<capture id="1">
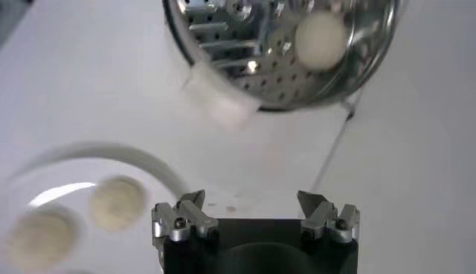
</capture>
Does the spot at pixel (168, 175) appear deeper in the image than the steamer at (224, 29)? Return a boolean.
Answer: true
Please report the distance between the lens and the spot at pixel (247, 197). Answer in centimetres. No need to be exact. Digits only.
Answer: 50
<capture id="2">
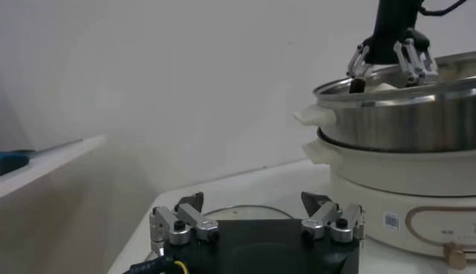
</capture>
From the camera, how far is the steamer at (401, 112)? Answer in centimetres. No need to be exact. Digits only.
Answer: 26
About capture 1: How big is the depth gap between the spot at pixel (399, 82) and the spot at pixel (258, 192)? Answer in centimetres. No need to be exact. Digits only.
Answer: 8
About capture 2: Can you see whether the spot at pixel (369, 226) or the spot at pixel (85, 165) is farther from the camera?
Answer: spot at pixel (85, 165)
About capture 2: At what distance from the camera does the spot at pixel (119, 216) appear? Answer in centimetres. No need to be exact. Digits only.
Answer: 74
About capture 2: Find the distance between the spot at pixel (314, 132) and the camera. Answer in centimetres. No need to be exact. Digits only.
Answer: 69
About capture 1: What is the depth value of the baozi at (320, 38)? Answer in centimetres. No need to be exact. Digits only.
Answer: 32
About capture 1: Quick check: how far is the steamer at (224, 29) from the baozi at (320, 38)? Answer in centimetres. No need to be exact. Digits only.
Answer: 13
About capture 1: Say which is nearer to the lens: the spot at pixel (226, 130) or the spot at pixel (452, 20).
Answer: spot at pixel (226, 130)
